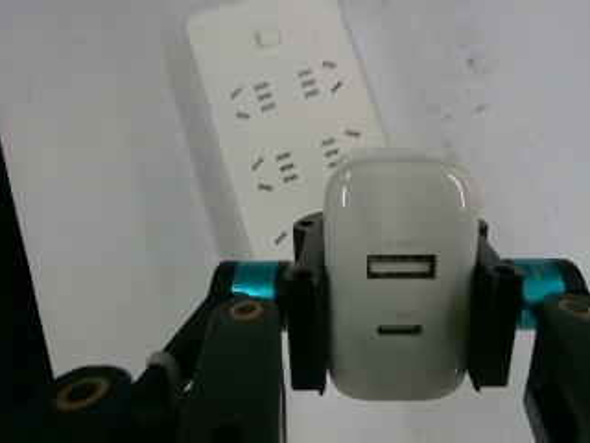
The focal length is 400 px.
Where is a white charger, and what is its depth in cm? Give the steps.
Position in the image: (401, 215)
Edges: (401, 150), (401, 399)
Apparent size = 399 - 150 = 249 px
True size: about 5.4 cm
Distance from the camera = focal length * true size / apparent size = 400 * 5.4 / 249 = 8.7 cm
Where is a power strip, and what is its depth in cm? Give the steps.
Position in the image: (286, 89)
Edges: (220, 142), (370, 96)
Apparent size = sqrt((370 - 220)^2 + (142 - 96)^2) = 157 px
True size: about 8.6 cm
Distance from the camera = focal length * true size / apparent size = 400 * 8.6 / 157 = 21.9 cm
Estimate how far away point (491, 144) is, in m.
0.25
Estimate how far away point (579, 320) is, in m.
0.07
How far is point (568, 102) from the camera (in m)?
0.26
